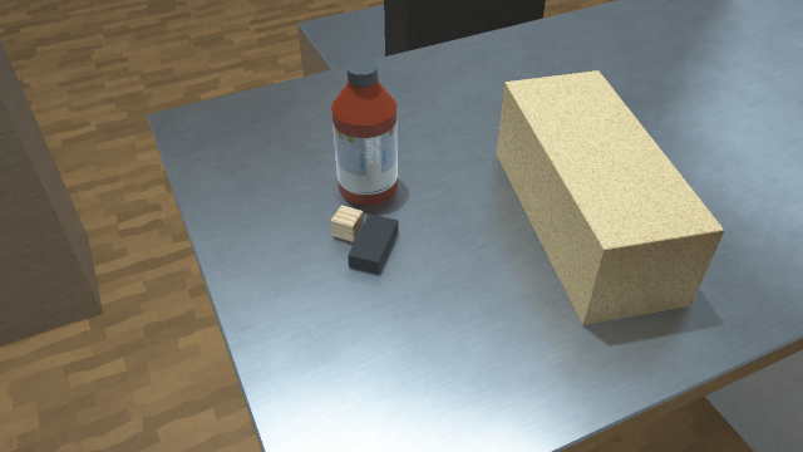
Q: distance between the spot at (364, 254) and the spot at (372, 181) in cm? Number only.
9.1
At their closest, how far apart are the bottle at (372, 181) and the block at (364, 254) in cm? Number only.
3.2
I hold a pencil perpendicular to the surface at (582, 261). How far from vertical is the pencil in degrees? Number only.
90
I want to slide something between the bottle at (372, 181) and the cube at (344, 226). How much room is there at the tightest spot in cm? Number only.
3.0
